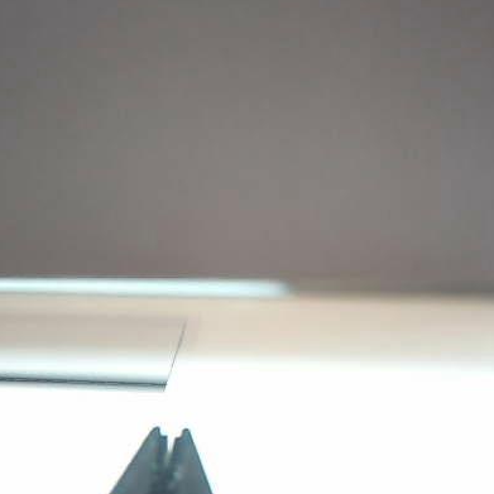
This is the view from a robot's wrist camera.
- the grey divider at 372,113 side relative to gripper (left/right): right
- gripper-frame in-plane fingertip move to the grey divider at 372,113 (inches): right 4.7 and down 3.3
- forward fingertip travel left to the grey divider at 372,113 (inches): 15.4
